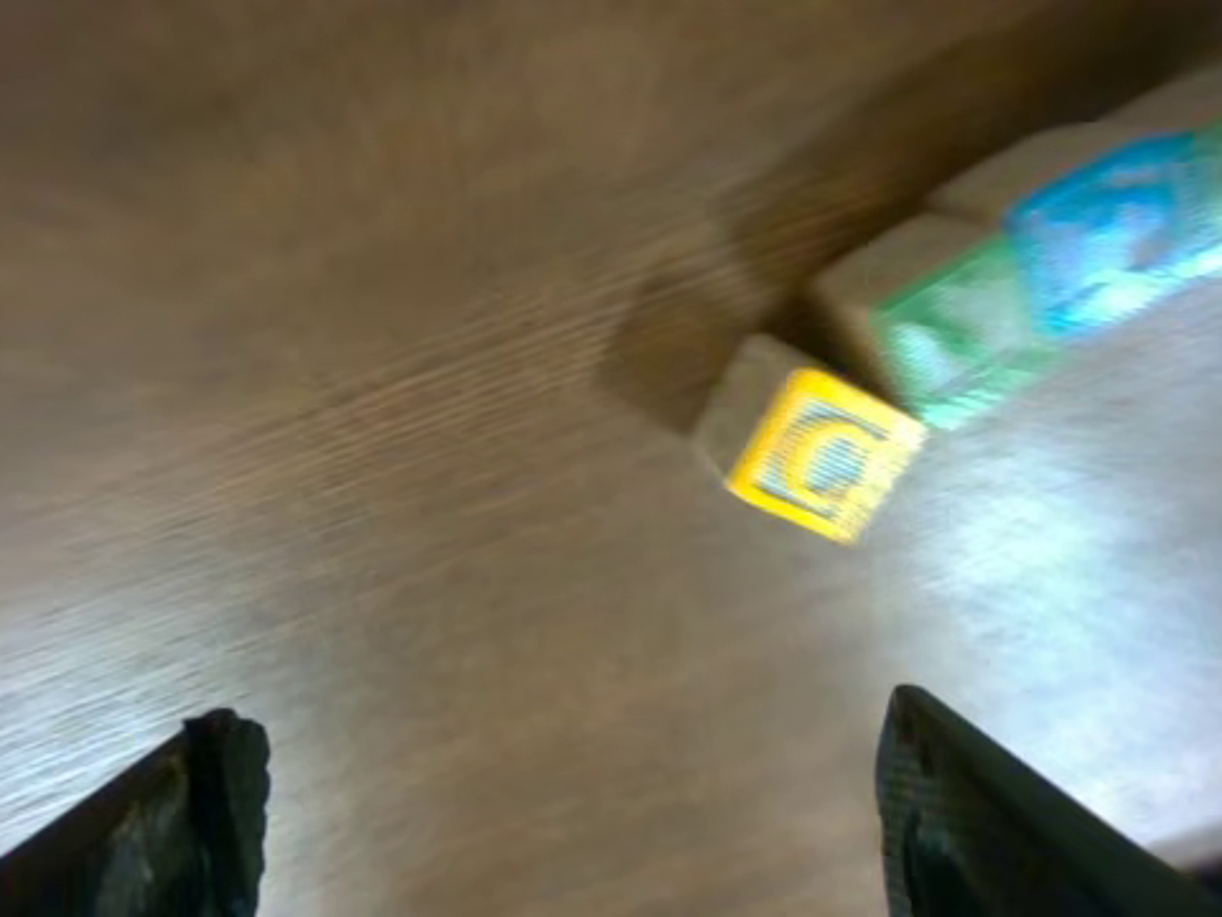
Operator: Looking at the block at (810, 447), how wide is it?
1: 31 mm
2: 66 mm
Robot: 1
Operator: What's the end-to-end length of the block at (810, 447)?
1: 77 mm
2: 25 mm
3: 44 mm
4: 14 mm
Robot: 3
